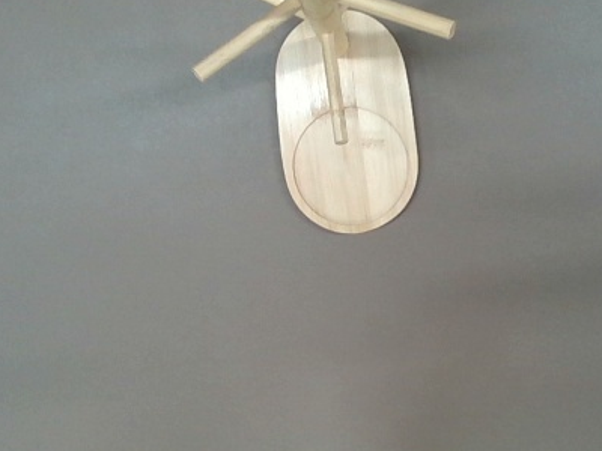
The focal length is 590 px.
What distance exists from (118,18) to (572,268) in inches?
21.07

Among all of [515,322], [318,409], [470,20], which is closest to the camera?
[470,20]

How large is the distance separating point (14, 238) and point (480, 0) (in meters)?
0.55

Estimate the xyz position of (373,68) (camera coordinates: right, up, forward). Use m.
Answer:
(0.073, 0.154, 0.587)

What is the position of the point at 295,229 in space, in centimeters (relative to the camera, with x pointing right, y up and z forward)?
(-0.5, -0.5, 63.1)

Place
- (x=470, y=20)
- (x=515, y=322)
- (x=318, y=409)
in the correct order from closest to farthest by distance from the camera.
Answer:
1. (x=470, y=20)
2. (x=515, y=322)
3. (x=318, y=409)

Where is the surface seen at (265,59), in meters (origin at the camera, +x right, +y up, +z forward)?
(-0.034, 0.166, 0.609)

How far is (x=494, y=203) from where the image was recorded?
601mm

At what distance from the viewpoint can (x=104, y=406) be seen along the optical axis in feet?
2.26

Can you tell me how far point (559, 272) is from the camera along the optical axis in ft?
1.98

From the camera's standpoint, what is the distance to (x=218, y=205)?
2.088ft

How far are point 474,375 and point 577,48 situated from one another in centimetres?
35.9

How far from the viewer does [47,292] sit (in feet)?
2.21

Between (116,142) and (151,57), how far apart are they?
94 millimetres

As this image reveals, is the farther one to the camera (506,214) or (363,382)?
(363,382)

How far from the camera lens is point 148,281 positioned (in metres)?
0.66

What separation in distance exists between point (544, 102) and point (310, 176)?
9.78 inches

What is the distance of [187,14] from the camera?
0.61 m

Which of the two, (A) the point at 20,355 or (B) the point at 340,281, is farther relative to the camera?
(A) the point at 20,355

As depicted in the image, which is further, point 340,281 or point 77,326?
point 77,326

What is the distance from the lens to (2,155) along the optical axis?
655 millimetres

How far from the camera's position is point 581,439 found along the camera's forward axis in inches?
24.71

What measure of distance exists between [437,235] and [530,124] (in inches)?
5.81
